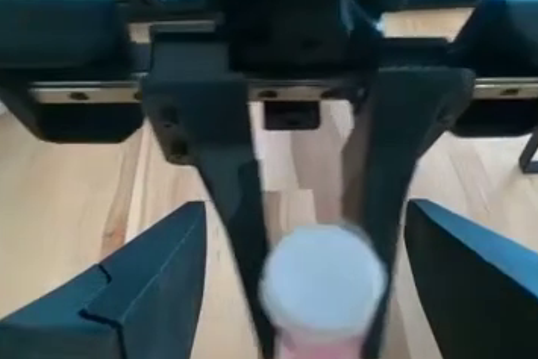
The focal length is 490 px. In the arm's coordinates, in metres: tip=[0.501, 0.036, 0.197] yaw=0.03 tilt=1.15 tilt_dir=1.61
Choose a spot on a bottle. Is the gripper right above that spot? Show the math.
Bottle: pixel (323, 277)
Going straight down, the gripper lands at: (314, 232)
Offset right in the picture ≈ 0.002 m
Offset up in the picture ≈ -0.010 m
Picture right, in the arm's axes = (cos(yaw), sin(yaw)) = (cos(0.03), sin(0.03)) = (1.000, 0.030)
Picture up, in the arm's axes = (-sin(yaw), cos(yaw)) = (-0.030, 1.000)
Move = offset right × picture right + offset up × picture up = 0.002 × (1.000, 0.030) + (-0.010) × (-0.030, 1.000) = (0.002, -0.010) m
Goal = tip + move = (0.501, 0.036) + (0.002, -0.010) = (0.503, 0.026) m
Length of the move = √(0.002² + (-0.010)²) = 0.010 m
Lined up (within 0.02 m)? 0.010 < 0.02, so yes
